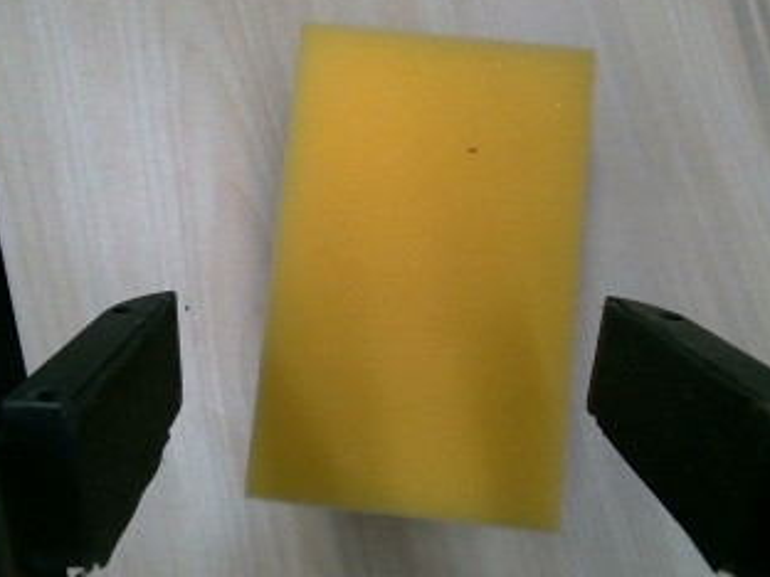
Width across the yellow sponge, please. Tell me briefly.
The true width of the yellow sponge is 0.067 metres.

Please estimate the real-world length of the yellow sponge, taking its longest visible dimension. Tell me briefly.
The estimate for the length of the yellow sponge is 0.108 metres.

